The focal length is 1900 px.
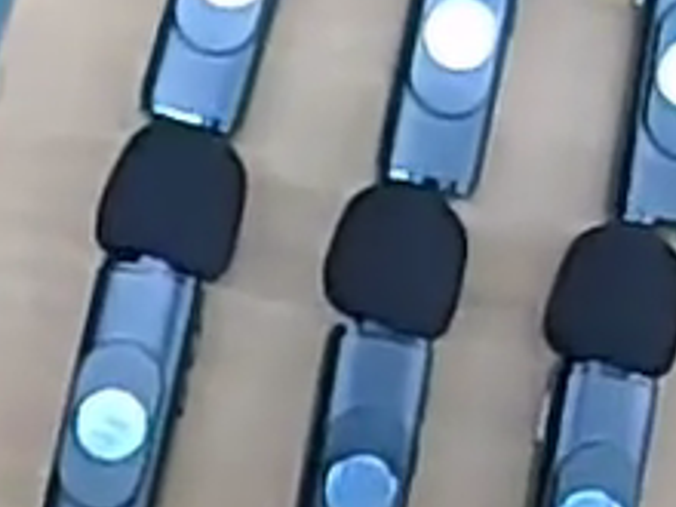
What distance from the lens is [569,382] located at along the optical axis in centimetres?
27.6

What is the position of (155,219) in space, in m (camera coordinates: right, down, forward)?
(-0.026, -0.005, 0.271)

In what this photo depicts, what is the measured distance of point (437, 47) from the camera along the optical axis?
10.77 inches

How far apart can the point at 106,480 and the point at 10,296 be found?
0.103 feet

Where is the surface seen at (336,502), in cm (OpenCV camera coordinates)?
(0.0, 3.5, 26.7)

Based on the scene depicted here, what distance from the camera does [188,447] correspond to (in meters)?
0.282

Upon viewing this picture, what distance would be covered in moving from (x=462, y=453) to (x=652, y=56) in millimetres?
66

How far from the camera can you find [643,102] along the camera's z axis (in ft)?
0.915

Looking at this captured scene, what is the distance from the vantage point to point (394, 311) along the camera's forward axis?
10.78 inches

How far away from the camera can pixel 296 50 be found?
28.3 centimetres

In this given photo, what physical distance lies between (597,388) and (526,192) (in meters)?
0.034

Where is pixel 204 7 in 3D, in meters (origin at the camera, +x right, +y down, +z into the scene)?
(-0.019, -0.035, 0.271)

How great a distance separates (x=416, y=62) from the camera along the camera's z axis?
0.274 meters

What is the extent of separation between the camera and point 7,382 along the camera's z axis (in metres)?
0.274

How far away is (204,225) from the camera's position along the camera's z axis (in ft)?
0.893
